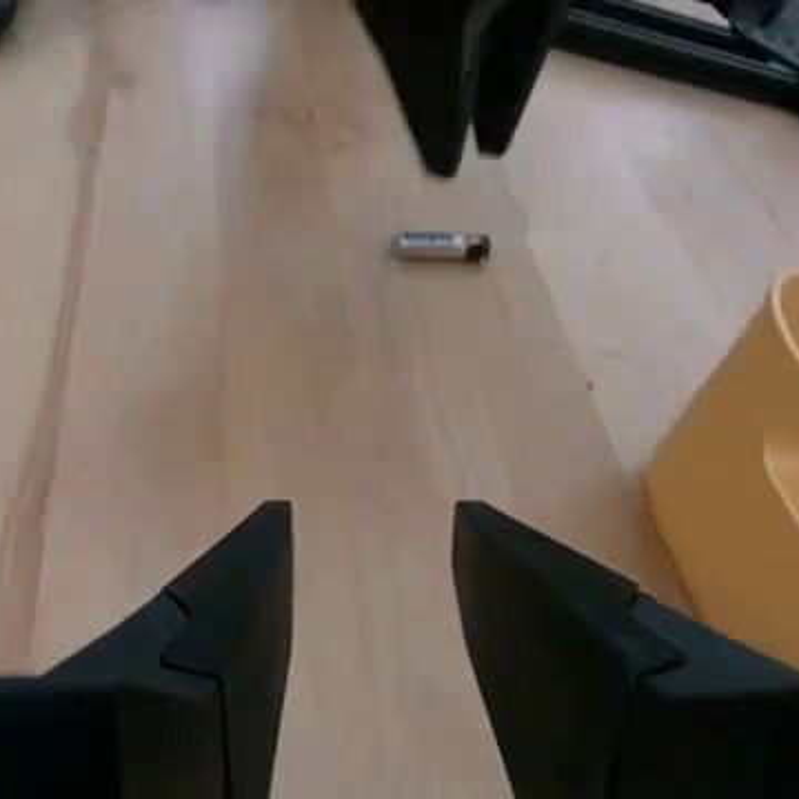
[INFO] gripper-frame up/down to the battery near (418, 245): Up by 13 mm.
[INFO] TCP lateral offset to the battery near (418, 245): Right by 35 mm.
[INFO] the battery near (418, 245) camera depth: 291 mm.
